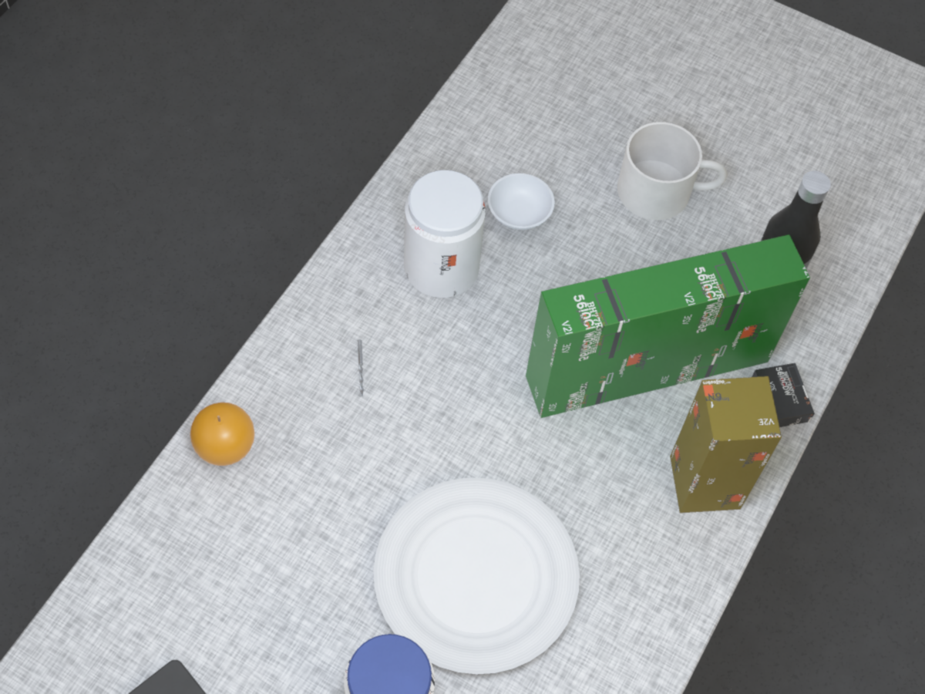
In this image, the depth of the box at [724, 443] is roughly 1.4 m.
The distance from the camera to the mug at [665, 163] is 1.7 m.
By my estimate, the spot at pixel [192, 377] is 2.3 m from the camera.
From the viewpoint of this photo, the spot at pixel [457, 614] is 1.4 m away.
The camera depth at the spot at pixel [534, 179] is 1.7 m.
From the viewpoint of this photo, the spot at pixel [741, 447] is 1.4 m away.
The spot at pixel [687, 499] has a depth from the camera of 1.5 m.
